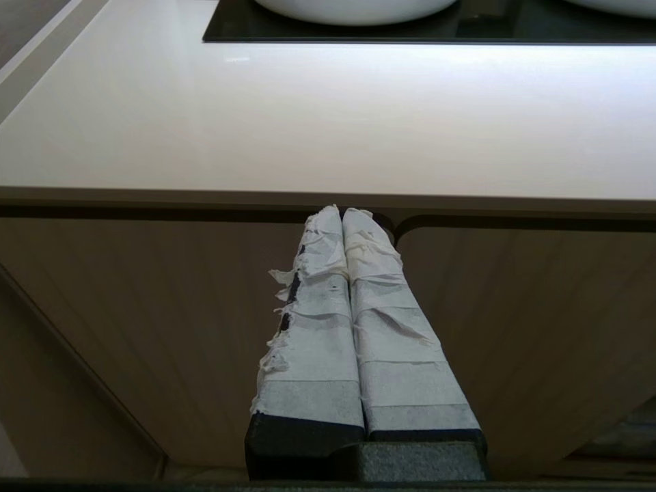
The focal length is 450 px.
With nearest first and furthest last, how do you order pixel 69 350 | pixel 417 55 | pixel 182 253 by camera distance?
pixel 182 253 → pixel 417 55 → pixel 69 350

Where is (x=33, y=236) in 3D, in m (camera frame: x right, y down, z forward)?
(-0.301, -0.009, 0.436)

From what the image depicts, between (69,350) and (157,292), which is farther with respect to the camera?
(69,350)

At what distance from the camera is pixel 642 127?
0.444 m

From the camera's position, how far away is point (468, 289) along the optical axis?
48.2cm

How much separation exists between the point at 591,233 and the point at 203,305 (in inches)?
16.07

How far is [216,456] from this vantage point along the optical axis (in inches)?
37.40

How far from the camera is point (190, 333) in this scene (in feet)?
1.868

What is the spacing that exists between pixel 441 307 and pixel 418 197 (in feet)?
0.554

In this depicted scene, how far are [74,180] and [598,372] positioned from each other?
0.670 meters

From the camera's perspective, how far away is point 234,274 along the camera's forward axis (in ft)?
1.557

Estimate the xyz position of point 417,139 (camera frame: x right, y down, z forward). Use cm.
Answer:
(8.6, -10.3, 43.6)

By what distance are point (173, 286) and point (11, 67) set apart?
29.1 centimetres

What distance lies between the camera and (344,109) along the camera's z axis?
0.465 meters

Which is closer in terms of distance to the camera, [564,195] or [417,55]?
[564,195]

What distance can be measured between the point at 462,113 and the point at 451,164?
0.080 metres

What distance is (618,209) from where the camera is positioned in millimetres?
397

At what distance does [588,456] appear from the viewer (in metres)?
0.969

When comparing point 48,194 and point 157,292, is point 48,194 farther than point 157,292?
No

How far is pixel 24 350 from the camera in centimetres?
56.5

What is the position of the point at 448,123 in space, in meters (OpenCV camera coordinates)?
(0.120, -0.122, 0.451)

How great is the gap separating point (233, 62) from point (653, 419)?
3.335 ft

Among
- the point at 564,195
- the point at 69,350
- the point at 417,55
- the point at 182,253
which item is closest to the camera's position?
the point at 564,195
